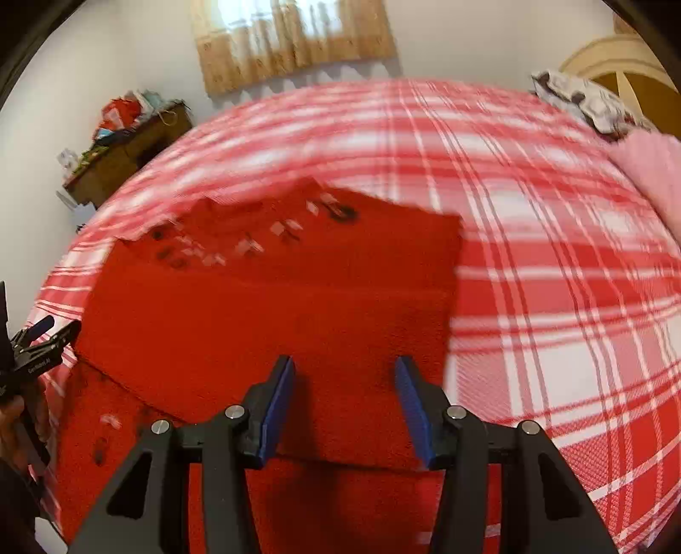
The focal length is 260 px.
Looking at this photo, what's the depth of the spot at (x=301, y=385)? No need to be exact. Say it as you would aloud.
thirteen centimetres

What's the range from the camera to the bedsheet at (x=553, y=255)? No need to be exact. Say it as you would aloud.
sixteen centimetres

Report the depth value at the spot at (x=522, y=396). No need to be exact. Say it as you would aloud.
eleven centimetres

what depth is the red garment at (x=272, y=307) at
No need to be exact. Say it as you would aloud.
sixteen centimetres

